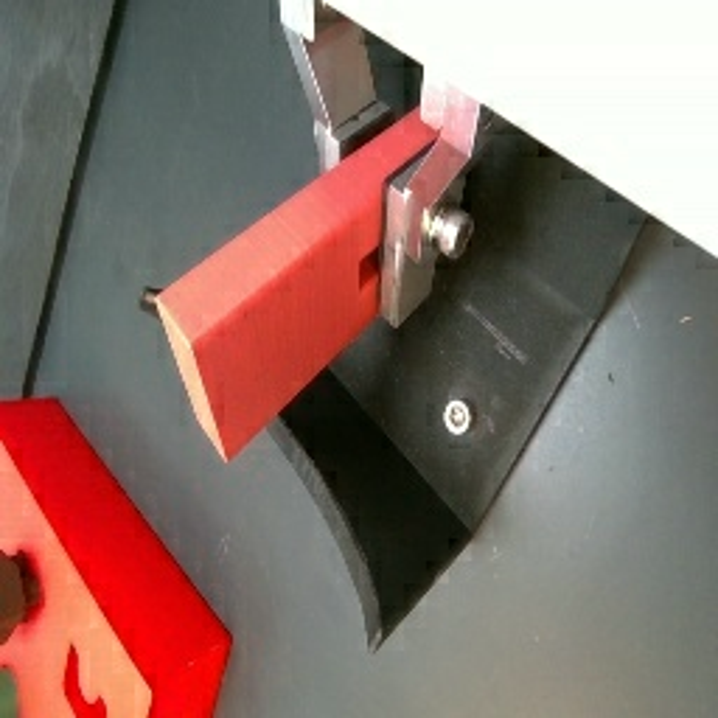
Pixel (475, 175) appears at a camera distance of 6.2 inches.
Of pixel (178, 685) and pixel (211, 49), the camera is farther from pixel (211, 49).
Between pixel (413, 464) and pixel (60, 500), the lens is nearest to pixel (413, 464).
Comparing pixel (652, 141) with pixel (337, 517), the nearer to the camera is pixel (652, 141).
